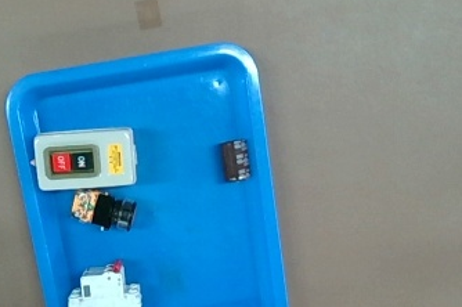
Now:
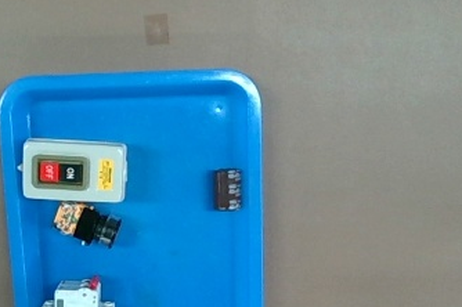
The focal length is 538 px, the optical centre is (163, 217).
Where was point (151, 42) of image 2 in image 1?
[144, 26]
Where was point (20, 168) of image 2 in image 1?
[33, 163]
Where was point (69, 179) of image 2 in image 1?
[81, 167]
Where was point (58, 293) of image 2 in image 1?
[84, 280]
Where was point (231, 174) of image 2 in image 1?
[237, 145]
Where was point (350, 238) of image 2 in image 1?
[363, 195]
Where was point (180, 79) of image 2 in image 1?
[176, 58]
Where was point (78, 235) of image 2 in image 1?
[96, 222]
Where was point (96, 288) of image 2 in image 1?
[119, 271]
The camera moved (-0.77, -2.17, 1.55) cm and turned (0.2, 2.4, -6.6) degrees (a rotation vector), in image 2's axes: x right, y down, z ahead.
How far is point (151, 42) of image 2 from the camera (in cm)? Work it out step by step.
Same point in image 1: (144, 26)
Lens distortion: small
With the camera's turn undone = (144, 26) rotated by (-0.2, -2.4, 6.6) degrees = (143, 26)
Disparity in y = 26 − 42 = -16 px
Pixels from centre = 26 − 217 = -191 px
Depth = (focal length × move down − pixels from centre × move ahead) ÷ disparity = (538 × (-2.17) − (-191) × 1.55) ÷ (-16) = (-1167.46 − (-296.05)) ÷ (-16) = -871.41 ÷ (-16) = 54.5 cm
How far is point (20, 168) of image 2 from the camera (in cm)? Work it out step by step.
Same point in image 1: (33, 163)
Lens distortion: small
With the camera's turn undone = (33, 163) rotated by (-0.2, -2.4, 6.6) degrees = (16, 148)
Disparity in y = 148 − 168 = -20 px
Pixels from centre = 148 − 217 = -69 px
Depth = (focal length × move down − pixels from centre × move ahead) ÷ disparity = (538 × (-2.17) − (-69) × 1.55) ÷ (-20) = (-1167.46 − (-106.95)) ÷ (-20) = -1060.51 ÷ (-20) = 53.0 cm
